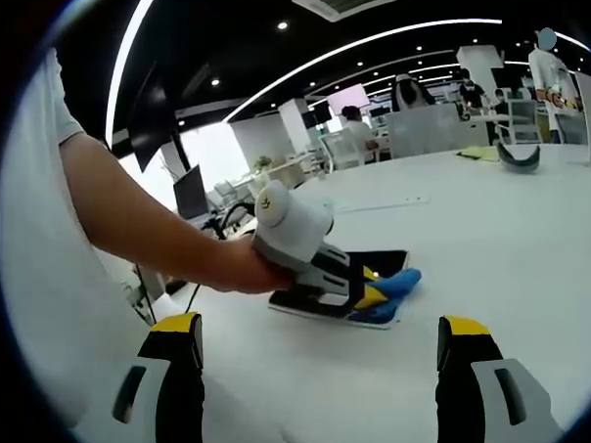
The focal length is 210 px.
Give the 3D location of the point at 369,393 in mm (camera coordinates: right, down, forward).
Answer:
(72, 178, 146)

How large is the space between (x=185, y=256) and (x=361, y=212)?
1.590ft

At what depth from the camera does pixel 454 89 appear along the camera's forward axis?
374.8 centimetres

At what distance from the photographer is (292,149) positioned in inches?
245.04

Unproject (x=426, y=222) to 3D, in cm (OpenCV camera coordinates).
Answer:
(27.6, 0.1, 37.5)

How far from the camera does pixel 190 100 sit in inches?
129.72

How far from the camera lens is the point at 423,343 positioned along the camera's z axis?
0.17 m

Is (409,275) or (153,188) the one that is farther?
(153,188)

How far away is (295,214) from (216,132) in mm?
5416

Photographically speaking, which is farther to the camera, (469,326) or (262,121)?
(262,121)

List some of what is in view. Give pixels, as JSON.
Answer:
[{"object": "mirror", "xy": [318, 304]}]

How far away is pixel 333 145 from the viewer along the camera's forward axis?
227.2 centimetres

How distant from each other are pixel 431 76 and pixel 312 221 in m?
7.27

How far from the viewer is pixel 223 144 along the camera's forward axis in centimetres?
479.6

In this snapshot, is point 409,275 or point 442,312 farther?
point 409,275

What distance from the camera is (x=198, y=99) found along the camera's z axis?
3.41 m

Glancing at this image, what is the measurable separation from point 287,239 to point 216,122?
5.54 metres

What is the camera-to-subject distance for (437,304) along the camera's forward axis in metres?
0.20
